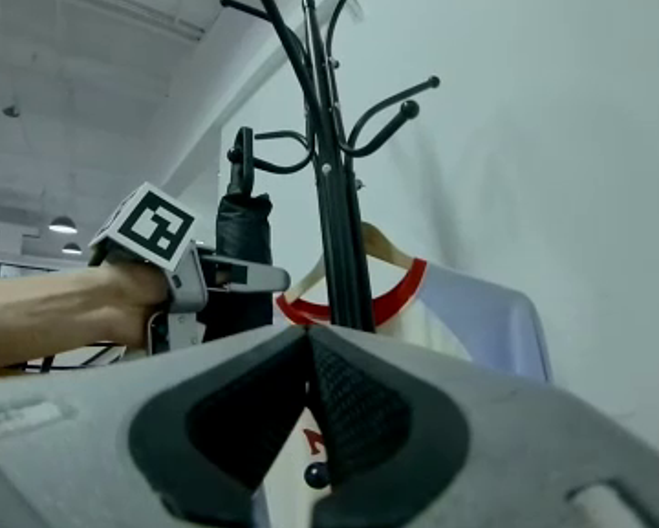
The stand located at column 332, row 193 is it farther from camera than point column 189, row 10? Yes or no?
no
So how far away from us is point column 70, row 76 in this picture? Use mm.
1930
Estimate depth: the umbrella located at column 246, row 239. Use mm.
306
In the actual world, point column 70, row 76 is how far from the umbrella located at column 246, row 239? Use mm.
3931
